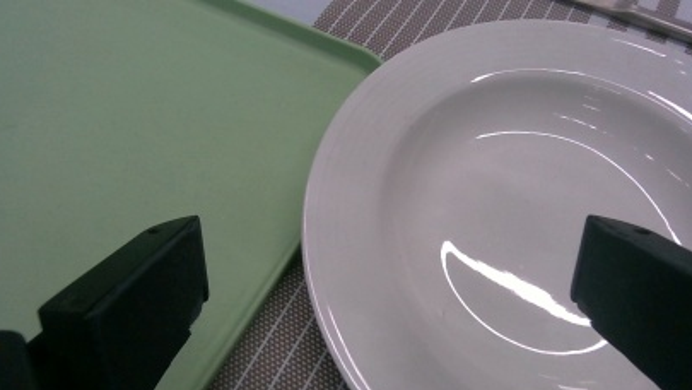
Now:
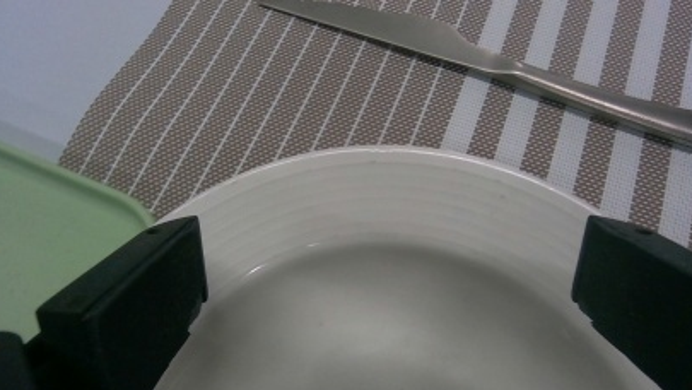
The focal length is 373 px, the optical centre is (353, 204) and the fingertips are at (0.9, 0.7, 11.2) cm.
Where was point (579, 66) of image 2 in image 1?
[679, 10]
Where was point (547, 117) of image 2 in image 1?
[653, 41]
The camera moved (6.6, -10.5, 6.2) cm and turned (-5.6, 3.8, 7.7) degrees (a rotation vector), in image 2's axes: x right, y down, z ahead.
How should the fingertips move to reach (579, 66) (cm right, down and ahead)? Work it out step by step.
Match in image 1: (679, 10)
Lens distortion: small
Without the rotation = (679, 10) rotated by (5.6, -3.8, -7.7) degrees = (625, -69)
Shift in y = -69 - 66 = -135 px
Pixels from centre = -69 - 204 = -273 px
Depth = (focal length * move down - pixels from centre * move ahead) / shift = (373 * (-10.5) - (-273) * 6.2) / (-135) = (-3916.5 - (-1692.6)) / (-135) = -2223.9 / (-135) = 16.5 cm
Right of the camera = (x - centre x) * depth / focal length = (579 - 353) * 16.5 / 373 = 10.0 cm
Down from the camera = (y - centre y) * depth / focal length = (66 - 204) * 16.5 / 373 = -6.1 cm
From the fingertips = (right, down, depth) - fingertips = (10.0, -6.1, 16.5) - (0.9, 0.7, 11.2) = (9.1, -6.8, 5.3) cm
Between the fingers? no
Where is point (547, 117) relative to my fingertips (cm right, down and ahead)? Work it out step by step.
Match in image 1: (653, 41)
Lens distortion: small
Without the rotation = (653, 41) rotated by (5.6, -3.8, -7.7) degrees = (602, -33)
Shift in y = -33 - 117 = -150 px
Pixels from centre = -33 - 204 = -237 px
Depth = (focal length * move down - pixels from centre * move ahead) / shift = (373 * (-10.5) - (-237) * 6.2) / (-150) = (-3916.5 - (-1469.4)) / (-150) = -2447.1 / (-150) = 16.3 cm
Right of the camera ≈ 8.6 cm
Down from the camera ≈ -3.9 cm
From the fingertips = (right, down, depth) - fingertips = (8.6, -3.9, 16.3) - (0.9, 0.7, 11.2) = (7.7, -4.6, 5.1) cm
Between the fingers? no
